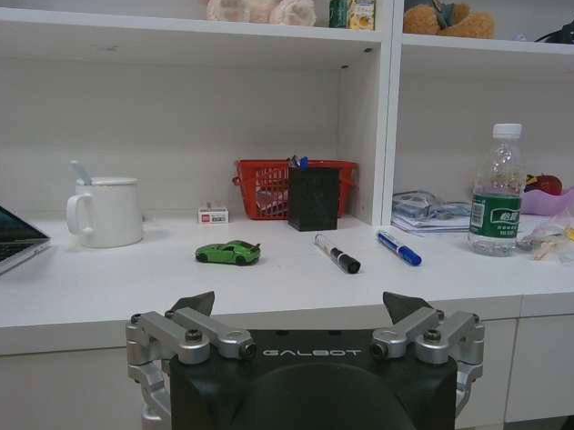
> What's the camera's distance to the light green toy car near x=227, y=255? Round it.
About 44 cm
> Judging by depth only, is the spot at x=117, y=174 nearer to the viewer than the spot at x=38, y=336? True or false?
False
> What is the distance between the spot at x=446, y=95 and the light green toy car near x=227, y=255, measured point to point? Round it.
About 76 cm
> From the camera's point of view, is the spot at x=403, y=227 more than 30 cm away? True or false?
True
> the depth at the spot at x=446, y=95? Round it.
About 91 cm
> How far is the spot at x=38, y=336 to the spot at x=392, y=169? Round it.
About 58 cm
